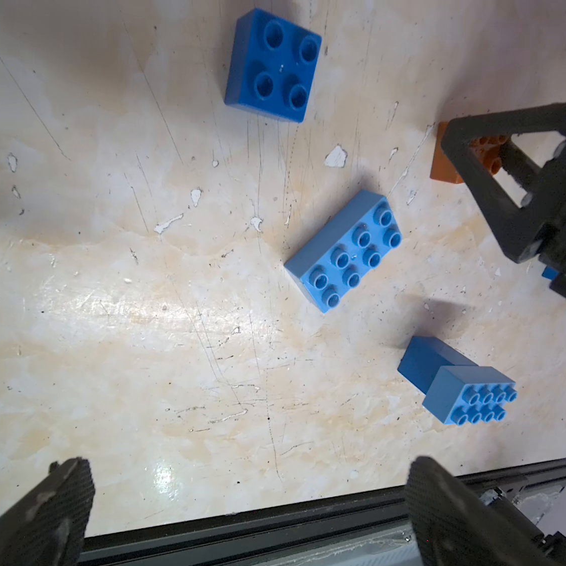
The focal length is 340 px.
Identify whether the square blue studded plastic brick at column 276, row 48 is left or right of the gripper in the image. right
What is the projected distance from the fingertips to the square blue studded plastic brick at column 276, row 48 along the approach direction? 3.6 in
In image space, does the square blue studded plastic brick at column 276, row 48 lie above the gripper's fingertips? yes
